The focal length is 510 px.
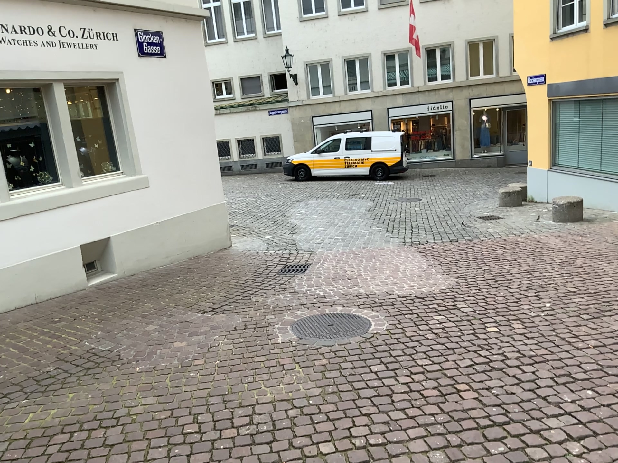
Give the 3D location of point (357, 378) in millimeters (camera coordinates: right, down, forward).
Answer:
(356, 976, 3398)

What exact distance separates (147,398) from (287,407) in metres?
0.97

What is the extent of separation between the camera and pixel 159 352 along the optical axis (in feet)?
13.7

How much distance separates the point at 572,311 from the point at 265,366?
2.66m

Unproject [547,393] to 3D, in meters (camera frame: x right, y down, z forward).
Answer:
(1.43, 0.94, 2.99)

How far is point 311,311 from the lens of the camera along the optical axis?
16.2ft

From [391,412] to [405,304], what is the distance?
2.11 m

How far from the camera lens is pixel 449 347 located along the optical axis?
381cm

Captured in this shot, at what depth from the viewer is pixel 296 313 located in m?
4.89

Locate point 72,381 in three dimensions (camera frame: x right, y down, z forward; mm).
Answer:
(-1687, 1090, 3736)

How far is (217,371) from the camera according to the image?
12.1ft

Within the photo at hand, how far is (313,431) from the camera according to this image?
2.78 metres

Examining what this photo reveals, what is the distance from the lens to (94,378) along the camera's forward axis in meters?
3.75

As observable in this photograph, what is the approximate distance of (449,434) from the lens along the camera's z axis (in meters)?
2.65

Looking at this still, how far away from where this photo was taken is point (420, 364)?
11.6 ft

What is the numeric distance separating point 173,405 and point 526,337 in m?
2.59
